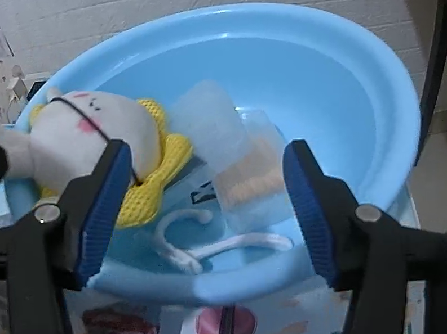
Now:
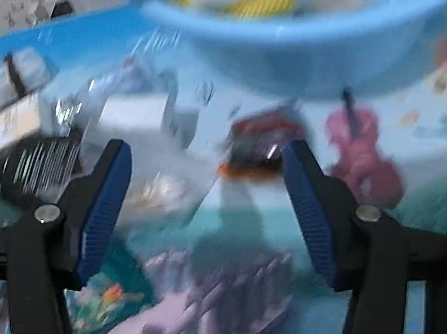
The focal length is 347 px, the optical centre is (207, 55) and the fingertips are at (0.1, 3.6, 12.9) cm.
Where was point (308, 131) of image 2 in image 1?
[170, 328]
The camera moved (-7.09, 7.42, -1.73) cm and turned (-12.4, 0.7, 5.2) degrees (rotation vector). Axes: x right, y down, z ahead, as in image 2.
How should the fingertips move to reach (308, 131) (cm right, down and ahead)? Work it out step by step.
Match in image 1: (170, 328)
Lens distortion: large, but it has little effect on this depth
Without the rotation = (170, 328) rotated by (12.4, -0.7, -5.2) degrees = (189, 225)
Disparity in x = 189 - 308 = -119 px
Pixels from centre = 189 - 207 = -18 px
Depth = (focal length * move right - pixels from centre * move ahead) / disparity = (347 * (-7.09) - (-18) * (-1.73)) / (-119) = (-2460.23 - 31.14) / (-119) = -2491.37 / (-119) = 20.9 cm
Right of the camera: about 6.4 cm
Down from the camera: about 4.8 cm
From the fingertips = (right, down, depth) - fingertips = (6.4, 4.8, 20.9) - (0.1, 3.6, 12.9) = (6.3, 1.2, 8.0) cm
Would closing now pinch that exact spot? no
